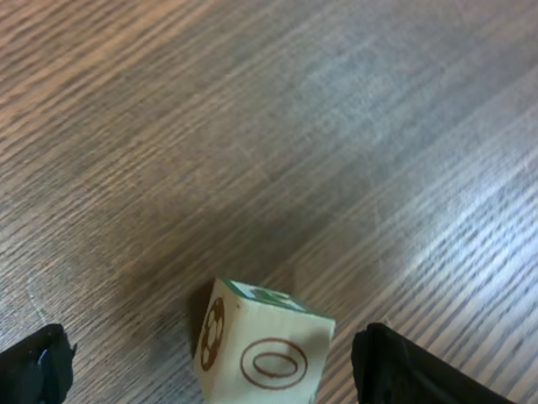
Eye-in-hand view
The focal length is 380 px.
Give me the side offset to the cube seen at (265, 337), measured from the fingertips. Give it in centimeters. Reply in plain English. The side offset from the fingertips to the cube seen at (265, 337) works out to 1.4 centimeters to the right.
